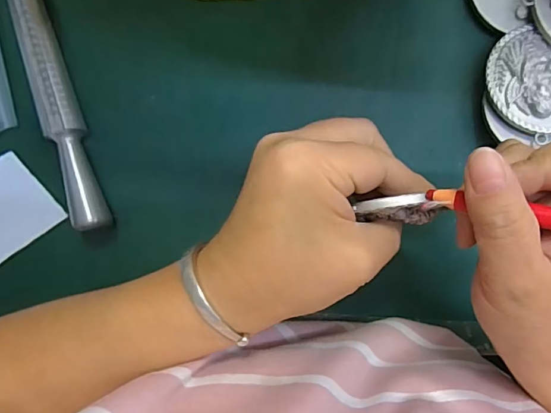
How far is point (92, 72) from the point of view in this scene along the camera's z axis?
1.061 feet

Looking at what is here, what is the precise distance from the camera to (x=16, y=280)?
1.068ft

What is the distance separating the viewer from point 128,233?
31.9cm

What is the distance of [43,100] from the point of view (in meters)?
0.305

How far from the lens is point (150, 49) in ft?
1.056

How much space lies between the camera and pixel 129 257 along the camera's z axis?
1.047 feet

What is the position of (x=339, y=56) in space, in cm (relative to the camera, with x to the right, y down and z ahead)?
(4.5, -9.8, 31.0)

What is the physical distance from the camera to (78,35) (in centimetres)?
32.3

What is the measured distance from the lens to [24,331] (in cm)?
22.6

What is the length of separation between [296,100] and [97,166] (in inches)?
5.35

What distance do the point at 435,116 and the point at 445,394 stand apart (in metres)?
0.187

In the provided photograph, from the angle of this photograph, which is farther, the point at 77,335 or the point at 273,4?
the point at 273,4

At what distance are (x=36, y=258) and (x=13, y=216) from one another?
0.098ft

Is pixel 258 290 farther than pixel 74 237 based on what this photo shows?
No

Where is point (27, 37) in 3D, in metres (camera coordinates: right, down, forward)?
(-0.143, -0.098, 0.311)

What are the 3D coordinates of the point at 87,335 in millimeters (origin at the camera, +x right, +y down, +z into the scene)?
(-81, 58, 212)

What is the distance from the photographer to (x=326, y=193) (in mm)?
181

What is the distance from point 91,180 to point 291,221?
17.9 centimetres

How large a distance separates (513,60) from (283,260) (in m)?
0.218

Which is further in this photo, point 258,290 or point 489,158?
point 258,290

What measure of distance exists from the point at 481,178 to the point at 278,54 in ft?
0.625

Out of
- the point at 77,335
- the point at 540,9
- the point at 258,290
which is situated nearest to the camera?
the point at 258,290

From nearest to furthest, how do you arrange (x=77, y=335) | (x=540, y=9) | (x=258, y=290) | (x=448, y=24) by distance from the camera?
(x=258, y=290), (x=77, y=335), (x=540, y=9), (x=448, y=24)
